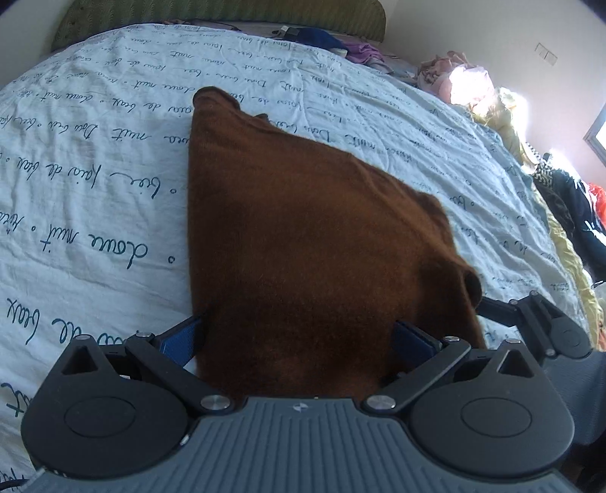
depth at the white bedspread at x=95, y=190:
18.1 cm
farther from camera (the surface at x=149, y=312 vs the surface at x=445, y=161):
The surface at x=445, y=161
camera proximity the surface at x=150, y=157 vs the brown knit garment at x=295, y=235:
The brown knit garment at x=295, y=235
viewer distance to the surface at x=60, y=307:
12.5 cm
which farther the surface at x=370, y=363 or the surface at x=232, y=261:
The surface at x=232, y=261
